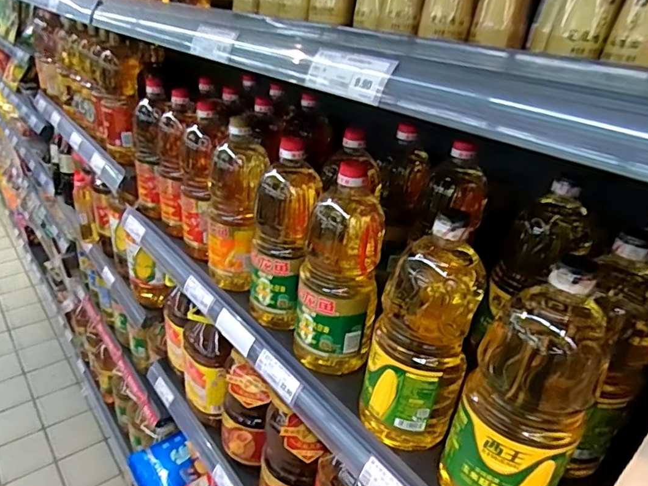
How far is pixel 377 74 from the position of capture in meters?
0.413

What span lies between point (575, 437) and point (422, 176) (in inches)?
19.10

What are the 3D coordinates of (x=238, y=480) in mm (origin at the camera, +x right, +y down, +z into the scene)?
(-191, 525, 1020)

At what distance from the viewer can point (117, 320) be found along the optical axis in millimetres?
1653

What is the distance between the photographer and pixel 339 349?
0.649 metres

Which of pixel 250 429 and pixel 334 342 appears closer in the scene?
pixel 334 342

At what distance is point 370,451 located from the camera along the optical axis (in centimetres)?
57.4

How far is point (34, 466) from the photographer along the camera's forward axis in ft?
5.787

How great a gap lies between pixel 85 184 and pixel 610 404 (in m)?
1.394

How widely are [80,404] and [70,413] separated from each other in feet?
0.193

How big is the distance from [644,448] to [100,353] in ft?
5.969

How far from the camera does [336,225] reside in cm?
58.0

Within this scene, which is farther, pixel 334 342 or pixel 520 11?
pixel 334 342

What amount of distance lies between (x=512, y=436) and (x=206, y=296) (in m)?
0.540

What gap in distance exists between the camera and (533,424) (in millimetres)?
456

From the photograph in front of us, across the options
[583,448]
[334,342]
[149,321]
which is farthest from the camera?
[149,321]

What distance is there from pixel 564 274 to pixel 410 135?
0.429 m

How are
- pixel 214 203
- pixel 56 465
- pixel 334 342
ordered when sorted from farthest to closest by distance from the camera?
1. pixel 56 465
2. pixel 214 203
3. pixel 334 342

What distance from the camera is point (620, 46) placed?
0.350 meters

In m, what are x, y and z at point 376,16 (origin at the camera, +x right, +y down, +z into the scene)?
(0.051, -0.227, 0.507)

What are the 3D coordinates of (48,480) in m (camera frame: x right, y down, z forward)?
(-1.060, 0.913, 1.717)

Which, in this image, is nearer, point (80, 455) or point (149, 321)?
point (149, 321)

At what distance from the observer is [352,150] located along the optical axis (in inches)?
29.28
